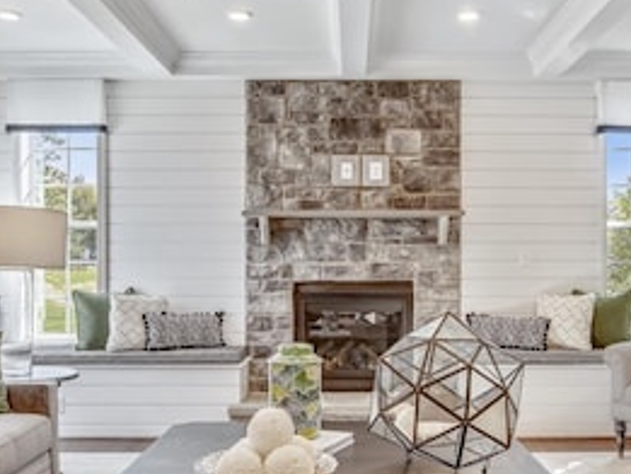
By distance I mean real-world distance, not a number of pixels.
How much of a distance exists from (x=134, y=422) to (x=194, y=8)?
9.07 feet

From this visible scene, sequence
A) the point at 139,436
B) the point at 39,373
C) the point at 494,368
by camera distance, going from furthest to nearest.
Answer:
the point at 139,436
the point at 39,373
the point at 494,368

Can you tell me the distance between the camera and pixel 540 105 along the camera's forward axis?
5.78 meters

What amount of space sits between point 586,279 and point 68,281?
13.1 ft

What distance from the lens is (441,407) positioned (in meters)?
2.23

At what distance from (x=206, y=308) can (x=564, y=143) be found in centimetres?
305

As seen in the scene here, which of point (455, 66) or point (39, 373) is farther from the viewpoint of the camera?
point (455, 66)

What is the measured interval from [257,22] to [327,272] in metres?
1.90

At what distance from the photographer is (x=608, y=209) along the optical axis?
227 inches

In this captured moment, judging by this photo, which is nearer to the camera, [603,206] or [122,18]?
[122,18]

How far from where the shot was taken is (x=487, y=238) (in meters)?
5.73

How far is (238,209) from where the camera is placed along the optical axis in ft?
19.0

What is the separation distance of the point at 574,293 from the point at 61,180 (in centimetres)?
402

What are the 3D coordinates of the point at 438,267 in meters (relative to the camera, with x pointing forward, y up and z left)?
(5.73, -0.24, -0.96)

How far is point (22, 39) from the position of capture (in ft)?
17.6

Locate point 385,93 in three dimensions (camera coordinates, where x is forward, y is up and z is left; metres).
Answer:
(5.80, 1.09, -0.55)

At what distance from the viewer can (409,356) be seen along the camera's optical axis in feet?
7.51

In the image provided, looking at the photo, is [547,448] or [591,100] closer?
[547,448]

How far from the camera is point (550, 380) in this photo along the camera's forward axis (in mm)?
5102

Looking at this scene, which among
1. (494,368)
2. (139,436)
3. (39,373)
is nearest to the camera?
(494,368)

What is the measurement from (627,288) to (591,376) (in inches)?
38.1

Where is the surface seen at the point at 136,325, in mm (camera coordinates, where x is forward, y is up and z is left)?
(5458, -649, 1287)

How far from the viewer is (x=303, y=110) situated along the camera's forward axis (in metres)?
5.80
